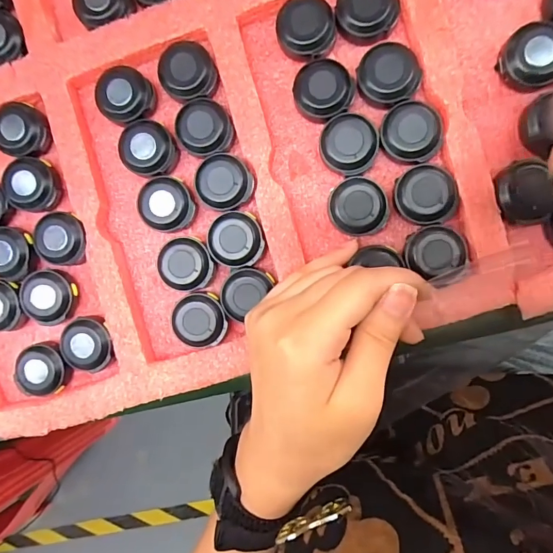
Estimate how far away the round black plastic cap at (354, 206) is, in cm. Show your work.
Endpoints: (327, 206), (388, 206)
True span ≈ 3.1 cm
Span in the image = 388 - 327 = 61 px
Focal length ≈ 420 px
Depth = focal length * true span / span in the image = 420 * 3.1 / 61 = 21.3 cm
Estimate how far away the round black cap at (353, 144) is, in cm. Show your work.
Endpoints: (348, 113), (348, 176)
True span ≈ 3.2 cm
Span in the image = 176 - 113 = 63 px
Depth = focal length * true span / span in the image = 420 * 3.2 / 63 = 21.3 cm
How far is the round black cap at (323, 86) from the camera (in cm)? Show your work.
Endpoints: (323, 59), (323, 122)
True span ≈ 3.2 cm
Span in the image = 122 - 59 = 63 px
Depth = focal length * true span / span in the image = 420 * 3.2 / 63 = 21.3 cm
